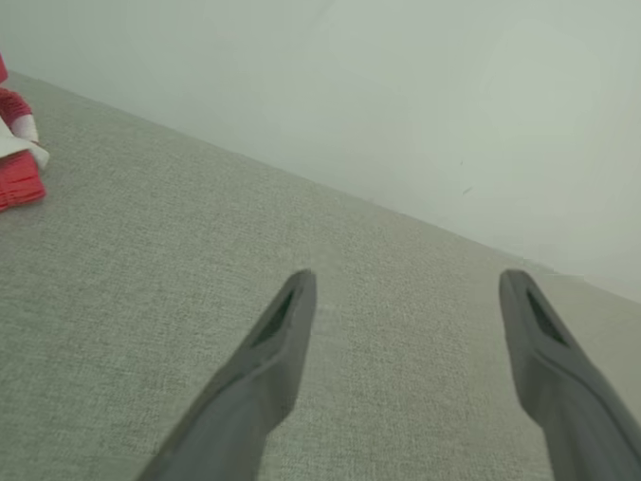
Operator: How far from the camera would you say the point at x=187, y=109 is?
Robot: approx. 55.3 centimeters
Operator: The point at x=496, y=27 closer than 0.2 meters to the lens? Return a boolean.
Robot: false
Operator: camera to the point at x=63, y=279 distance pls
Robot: approx. 22.9 centimeters
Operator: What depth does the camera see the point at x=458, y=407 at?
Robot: approx. 24.9 centimeters
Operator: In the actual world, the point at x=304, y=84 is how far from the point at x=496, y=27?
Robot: approx. 23.0 centimeters
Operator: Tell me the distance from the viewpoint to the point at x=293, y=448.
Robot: approx. 20.0 centimeters
